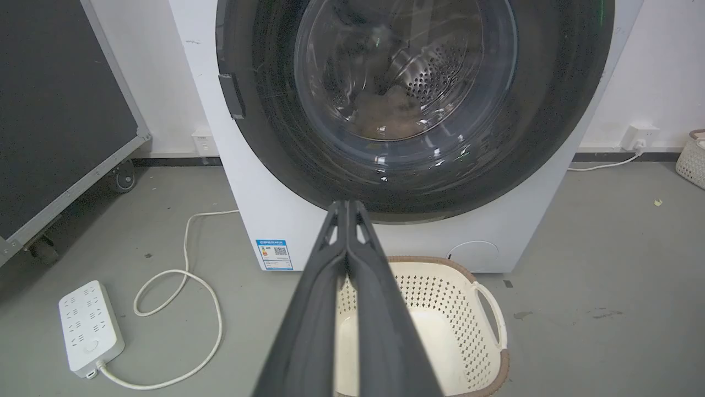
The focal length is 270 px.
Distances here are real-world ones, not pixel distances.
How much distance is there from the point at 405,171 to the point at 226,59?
0.310 m

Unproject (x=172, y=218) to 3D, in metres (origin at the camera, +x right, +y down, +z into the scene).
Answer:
(-0.603, 0.088, 0.899)

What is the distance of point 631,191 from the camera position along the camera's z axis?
88.2cm

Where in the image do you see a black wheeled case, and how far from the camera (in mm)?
(55,110), 717 mm

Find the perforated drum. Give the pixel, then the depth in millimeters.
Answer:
[434, 72], 409 millimeters

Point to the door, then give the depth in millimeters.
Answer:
(407,72), 412 millimeters

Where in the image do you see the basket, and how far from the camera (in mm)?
[441,263], 522 mm

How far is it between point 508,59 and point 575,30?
0.081m

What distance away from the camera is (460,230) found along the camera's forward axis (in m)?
0.552

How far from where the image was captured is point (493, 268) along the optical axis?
0.625 metres

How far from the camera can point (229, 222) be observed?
86.2 cm

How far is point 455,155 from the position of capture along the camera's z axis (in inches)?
16.91

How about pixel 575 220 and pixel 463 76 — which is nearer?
pixel 463 76

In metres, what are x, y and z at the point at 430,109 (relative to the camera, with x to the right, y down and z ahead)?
(0.132, -0.137, 0.443)

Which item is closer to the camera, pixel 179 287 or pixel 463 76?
pixel 463 76

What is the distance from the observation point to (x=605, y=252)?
696 millimetres

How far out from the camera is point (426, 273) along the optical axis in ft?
1.781

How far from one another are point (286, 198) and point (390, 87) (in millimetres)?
275

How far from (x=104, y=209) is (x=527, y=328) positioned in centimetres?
136.9

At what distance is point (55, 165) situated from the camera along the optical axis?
721 millimetres

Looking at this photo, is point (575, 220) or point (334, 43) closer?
point (334, 43)
